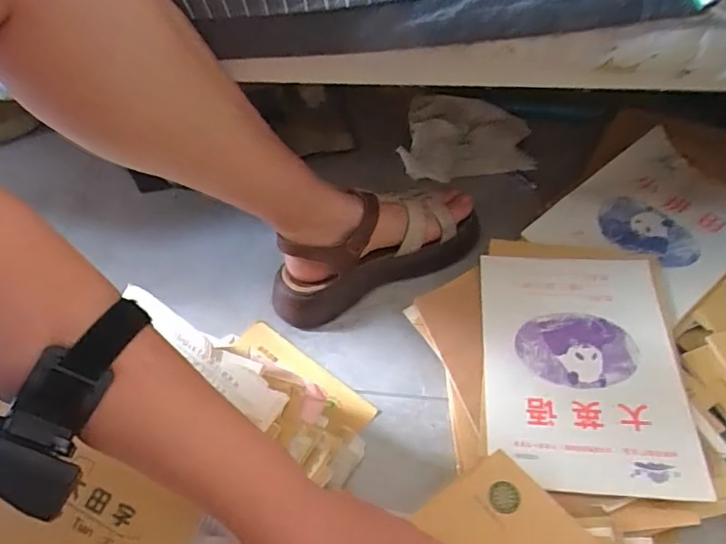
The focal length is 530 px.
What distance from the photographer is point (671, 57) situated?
405mm

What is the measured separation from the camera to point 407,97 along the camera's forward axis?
2.801 ft

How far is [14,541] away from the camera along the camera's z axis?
0.372 m

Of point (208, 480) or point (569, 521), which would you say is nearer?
point (208, 480)

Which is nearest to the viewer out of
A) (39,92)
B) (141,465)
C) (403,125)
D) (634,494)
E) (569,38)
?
(141,465)

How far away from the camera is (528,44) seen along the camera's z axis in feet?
1.332

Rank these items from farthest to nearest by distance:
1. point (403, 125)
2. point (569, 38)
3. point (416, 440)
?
1. point (403, 125)
2. point (416, 440)
3. point (569, 38)

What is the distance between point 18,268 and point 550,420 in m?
0.442

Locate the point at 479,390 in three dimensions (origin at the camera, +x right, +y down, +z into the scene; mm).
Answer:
(113, 115, 510)

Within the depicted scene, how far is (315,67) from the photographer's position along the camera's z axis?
463 mm

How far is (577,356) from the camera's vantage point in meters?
0.534

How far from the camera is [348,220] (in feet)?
1.889

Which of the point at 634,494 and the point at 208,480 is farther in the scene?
the point at 634,494

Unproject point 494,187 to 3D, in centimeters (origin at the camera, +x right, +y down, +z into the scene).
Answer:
(19.0, -12.2, 76.0)

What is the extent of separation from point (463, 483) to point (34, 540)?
321mm

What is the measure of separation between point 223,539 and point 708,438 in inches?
17.08

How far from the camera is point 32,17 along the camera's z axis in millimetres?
316

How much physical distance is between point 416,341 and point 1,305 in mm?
430

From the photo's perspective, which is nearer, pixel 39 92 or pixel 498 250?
pixel 39 92

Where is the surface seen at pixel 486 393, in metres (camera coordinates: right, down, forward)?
(0.118, 0.117, 0.505)

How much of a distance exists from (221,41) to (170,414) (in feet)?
1.039

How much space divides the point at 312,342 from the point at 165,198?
1.192ft

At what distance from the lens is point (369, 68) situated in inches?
17.85
